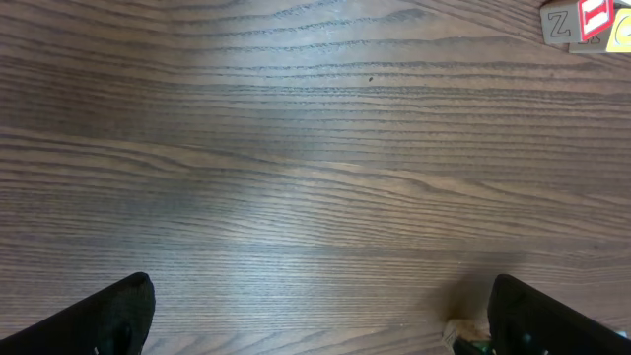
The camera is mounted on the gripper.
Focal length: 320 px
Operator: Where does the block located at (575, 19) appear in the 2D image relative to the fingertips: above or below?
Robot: The block located at (575, 19) appears above the fingertips in the 2D image.
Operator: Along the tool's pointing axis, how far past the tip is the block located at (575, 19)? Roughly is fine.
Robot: The block located at (575, 19): 19 centimetres.
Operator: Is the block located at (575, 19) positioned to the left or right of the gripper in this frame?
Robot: For the block located at (575, 19), it's right.
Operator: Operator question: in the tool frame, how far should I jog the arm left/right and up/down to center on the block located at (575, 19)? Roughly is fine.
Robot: Move the gripper 19 centimetres right and 7 centimetres up.
